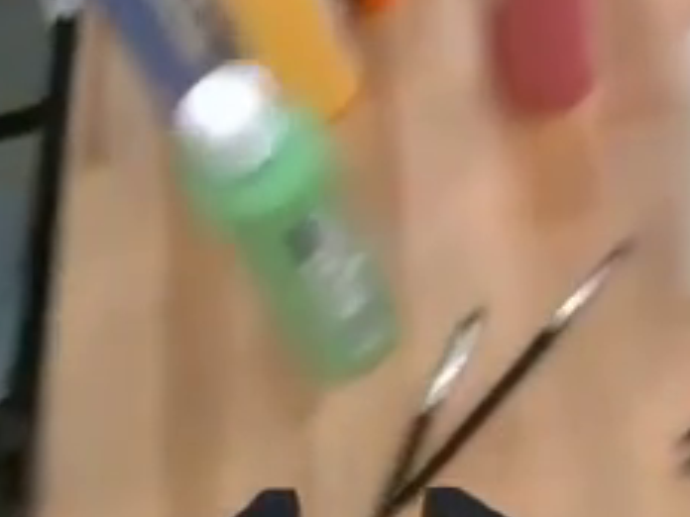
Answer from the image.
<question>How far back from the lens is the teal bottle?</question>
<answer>0.310 m.</answer>
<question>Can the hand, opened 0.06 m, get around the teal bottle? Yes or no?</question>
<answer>Yes.</answer>
